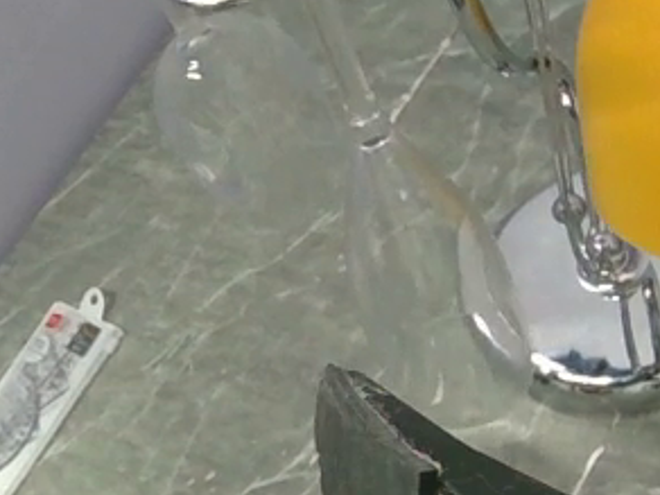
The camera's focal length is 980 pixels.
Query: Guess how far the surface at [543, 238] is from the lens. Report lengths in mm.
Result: The surface at [543, 238] sits about 563 mm away.
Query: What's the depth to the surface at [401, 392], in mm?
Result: That's 566 mm.
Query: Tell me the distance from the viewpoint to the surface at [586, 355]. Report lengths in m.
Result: Maybe 0.515 m.
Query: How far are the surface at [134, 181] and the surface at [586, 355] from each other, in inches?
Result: Roughly 15.7 in.
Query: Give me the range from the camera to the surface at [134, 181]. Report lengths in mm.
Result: I'd estimate 778 mm.
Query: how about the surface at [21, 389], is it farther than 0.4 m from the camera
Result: yes
